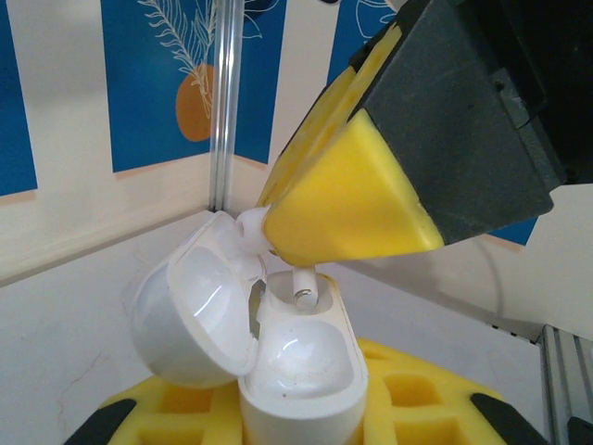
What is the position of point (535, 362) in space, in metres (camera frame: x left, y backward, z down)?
(-0.351, -0.533, 0.210)

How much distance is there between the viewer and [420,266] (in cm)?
71.3

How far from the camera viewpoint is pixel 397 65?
7.2 cm

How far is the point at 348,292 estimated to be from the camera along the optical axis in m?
0.633

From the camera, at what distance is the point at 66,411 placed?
1.212ft

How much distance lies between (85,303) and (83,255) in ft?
0.530

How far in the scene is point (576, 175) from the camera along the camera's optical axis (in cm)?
9.5

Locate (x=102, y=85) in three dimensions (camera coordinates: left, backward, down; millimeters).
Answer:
(312, -578, -216)

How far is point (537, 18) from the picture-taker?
8.3cm

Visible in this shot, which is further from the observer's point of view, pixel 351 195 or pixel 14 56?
pixel 14 56

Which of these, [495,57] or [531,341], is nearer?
[495,57]

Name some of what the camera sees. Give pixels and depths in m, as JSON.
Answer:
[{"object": "white charging case", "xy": [296, 366], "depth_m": 0.067}]

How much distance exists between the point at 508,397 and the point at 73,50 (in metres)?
0.767

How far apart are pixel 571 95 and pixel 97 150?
0.663 m

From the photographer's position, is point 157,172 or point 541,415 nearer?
point 541,415

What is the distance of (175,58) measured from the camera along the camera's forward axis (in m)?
0.685

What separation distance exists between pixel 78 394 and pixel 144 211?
0.410 meters

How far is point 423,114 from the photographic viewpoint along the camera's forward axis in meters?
0.074
